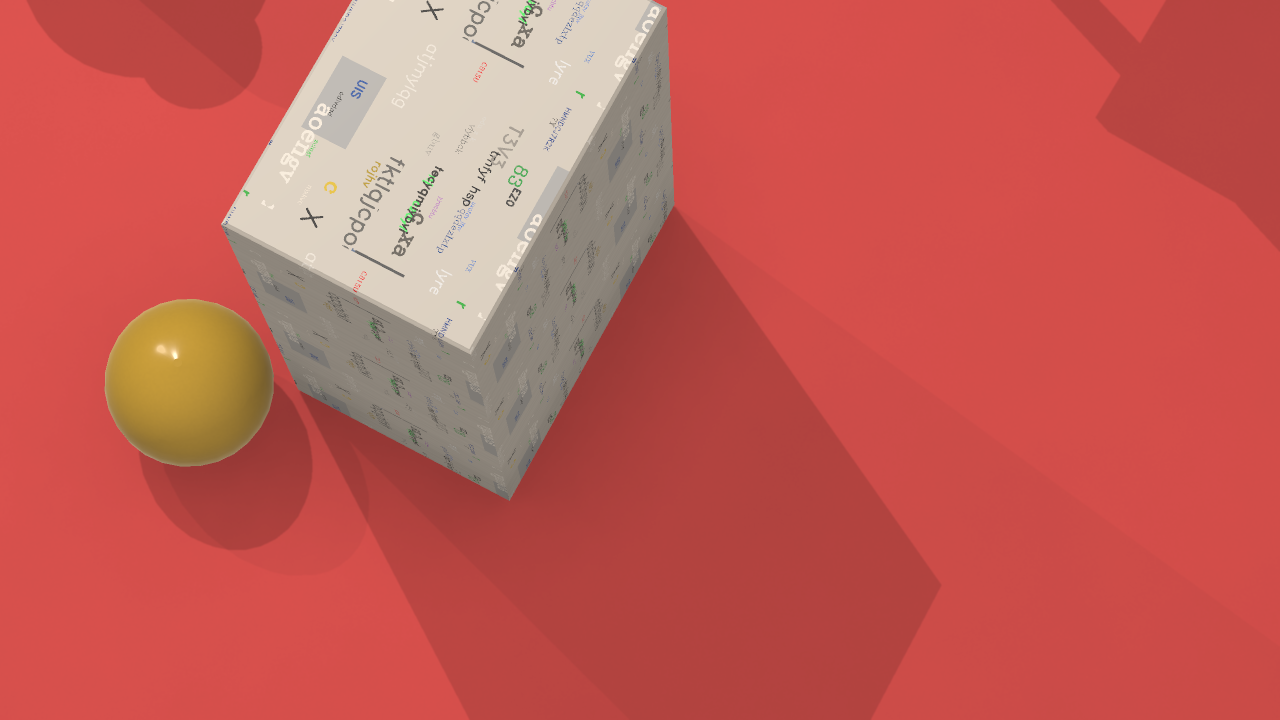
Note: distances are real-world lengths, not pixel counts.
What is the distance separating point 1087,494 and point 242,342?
0.22 meters

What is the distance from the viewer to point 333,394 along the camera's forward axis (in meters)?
0.95

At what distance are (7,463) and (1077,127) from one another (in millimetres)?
294

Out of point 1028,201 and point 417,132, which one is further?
point 1028,201

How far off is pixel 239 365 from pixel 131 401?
0.03 meters

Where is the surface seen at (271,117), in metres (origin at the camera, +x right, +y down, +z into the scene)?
(-0.098, -0.064, 0.986)

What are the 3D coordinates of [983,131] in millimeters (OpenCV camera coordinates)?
(91, -60, 982)

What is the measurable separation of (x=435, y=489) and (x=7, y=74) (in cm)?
16.2

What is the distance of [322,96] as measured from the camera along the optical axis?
2.697ft

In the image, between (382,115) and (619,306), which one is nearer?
(382,115)

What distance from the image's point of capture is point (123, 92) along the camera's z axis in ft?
3.24

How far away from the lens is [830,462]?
96.1 centimetres

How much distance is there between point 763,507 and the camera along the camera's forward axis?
3.144ft

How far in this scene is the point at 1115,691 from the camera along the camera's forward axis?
37.21 inches

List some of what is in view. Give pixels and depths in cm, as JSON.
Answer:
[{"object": "box", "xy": [460, 215], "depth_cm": 81.5}]

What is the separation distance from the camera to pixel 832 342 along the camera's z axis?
3.178ft

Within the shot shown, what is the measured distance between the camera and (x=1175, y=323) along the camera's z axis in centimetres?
96.8

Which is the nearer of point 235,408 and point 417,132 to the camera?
point 417,132
